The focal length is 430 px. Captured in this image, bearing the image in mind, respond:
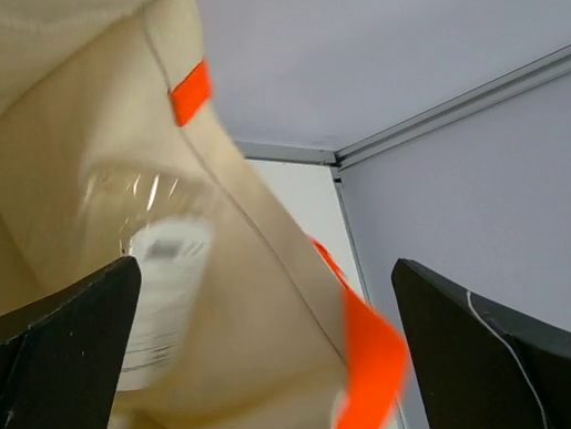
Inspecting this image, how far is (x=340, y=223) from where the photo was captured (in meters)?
0.702

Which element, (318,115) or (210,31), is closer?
(210,31)

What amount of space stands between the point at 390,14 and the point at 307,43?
0.248 ft

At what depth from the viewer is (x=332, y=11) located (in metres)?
0.349

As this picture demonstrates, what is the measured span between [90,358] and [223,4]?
0.885 ft

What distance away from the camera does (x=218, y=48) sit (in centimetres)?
35.6

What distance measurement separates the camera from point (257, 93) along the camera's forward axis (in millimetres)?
462

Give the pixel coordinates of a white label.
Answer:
(157, 279)

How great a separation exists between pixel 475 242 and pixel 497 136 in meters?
0.163

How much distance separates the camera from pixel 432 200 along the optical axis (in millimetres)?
715

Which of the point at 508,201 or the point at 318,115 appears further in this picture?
the point at 508,201

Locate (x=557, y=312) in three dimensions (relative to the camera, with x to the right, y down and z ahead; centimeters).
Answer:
(38.3, 13.8, 61.1)

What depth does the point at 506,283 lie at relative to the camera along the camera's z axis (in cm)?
65.2

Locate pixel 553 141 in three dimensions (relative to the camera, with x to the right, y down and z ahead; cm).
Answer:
(37.1, -10.1, 60.2)

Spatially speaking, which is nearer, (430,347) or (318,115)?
(430,347)

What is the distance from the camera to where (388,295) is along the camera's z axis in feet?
2.536

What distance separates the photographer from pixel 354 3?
34.7 centimetres
